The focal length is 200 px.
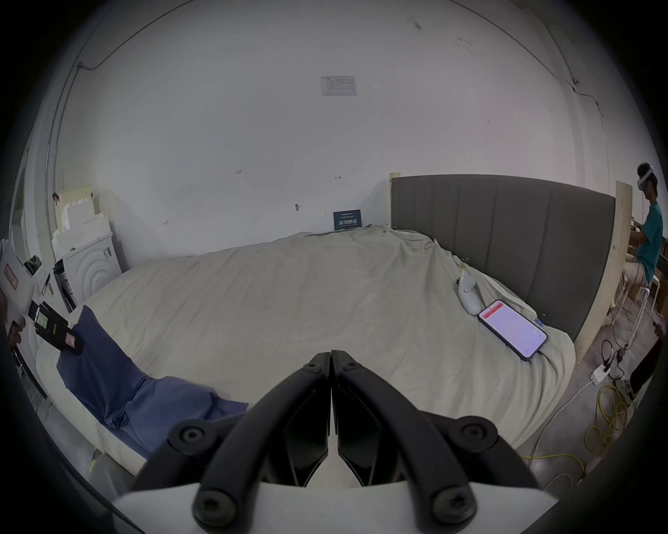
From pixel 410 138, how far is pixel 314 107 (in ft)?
2.15

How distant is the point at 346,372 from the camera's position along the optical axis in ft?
0.26

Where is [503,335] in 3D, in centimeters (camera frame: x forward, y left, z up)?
(28.4, -33.6, -13.5)

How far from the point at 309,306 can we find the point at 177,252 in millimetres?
1298

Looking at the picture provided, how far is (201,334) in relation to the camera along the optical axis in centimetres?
39.3

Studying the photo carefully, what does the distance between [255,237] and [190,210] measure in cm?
51.2

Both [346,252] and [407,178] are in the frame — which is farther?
[407,178]

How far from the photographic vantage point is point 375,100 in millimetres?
963

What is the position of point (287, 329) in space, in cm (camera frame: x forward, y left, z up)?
(41.0, 10.3, -13.5)

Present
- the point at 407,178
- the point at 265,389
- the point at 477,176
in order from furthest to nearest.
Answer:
the point at 407,178 > the point at 477,176 > the point at 265,389

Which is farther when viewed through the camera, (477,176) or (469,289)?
(477,176)

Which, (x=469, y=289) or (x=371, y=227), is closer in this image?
(x=469, y=289)

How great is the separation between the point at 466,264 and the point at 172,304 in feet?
3.15

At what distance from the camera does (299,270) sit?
66.3 centimetres

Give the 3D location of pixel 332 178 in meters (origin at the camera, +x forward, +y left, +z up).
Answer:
(1.141, 0.012, 0.549)

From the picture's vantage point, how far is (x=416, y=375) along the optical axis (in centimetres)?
26.9

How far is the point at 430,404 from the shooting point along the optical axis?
21.7 centimetres

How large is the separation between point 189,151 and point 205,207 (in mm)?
414

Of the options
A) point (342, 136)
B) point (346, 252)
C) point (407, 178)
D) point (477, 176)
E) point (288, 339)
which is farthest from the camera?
point (342, 136)

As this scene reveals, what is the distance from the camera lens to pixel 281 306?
48.6 centimetres

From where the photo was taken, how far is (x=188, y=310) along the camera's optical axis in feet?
1.58

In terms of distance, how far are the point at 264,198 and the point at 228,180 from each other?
0.27m

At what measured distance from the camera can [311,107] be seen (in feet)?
3.11
